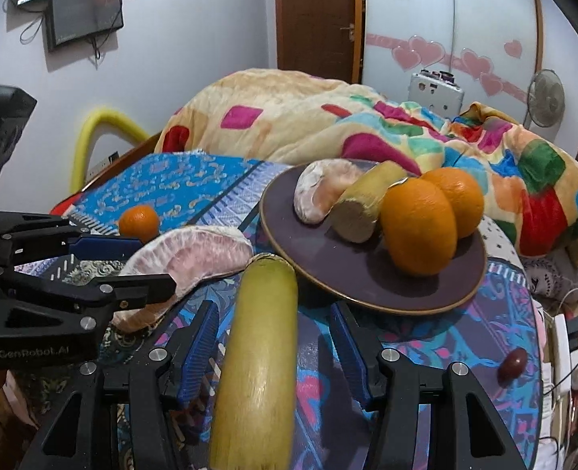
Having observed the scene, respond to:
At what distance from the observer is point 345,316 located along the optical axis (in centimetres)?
10.0

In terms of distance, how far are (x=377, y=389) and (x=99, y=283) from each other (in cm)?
12.6

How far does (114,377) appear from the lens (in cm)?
5.7

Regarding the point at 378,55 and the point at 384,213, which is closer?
the point at 384,213

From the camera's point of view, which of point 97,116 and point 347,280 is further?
point 97,116

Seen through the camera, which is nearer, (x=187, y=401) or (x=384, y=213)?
(x=187, y=401)

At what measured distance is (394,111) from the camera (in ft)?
2.476

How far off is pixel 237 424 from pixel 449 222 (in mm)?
143

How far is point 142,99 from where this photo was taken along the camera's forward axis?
3.560 ft

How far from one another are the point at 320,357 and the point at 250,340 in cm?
4.9

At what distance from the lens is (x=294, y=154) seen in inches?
17.15

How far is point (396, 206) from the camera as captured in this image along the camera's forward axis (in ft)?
0.441

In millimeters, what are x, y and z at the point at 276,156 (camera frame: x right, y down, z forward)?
(-21, -148, 453)

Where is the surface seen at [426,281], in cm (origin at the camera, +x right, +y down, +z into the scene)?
(9.6, 3.1, 15.2)

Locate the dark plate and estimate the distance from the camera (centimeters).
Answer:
(364,282), 15.0 centimeters

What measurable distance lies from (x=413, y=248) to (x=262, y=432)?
11.8 cm

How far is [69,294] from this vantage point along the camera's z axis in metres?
0.073

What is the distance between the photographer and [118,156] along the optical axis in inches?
41.92
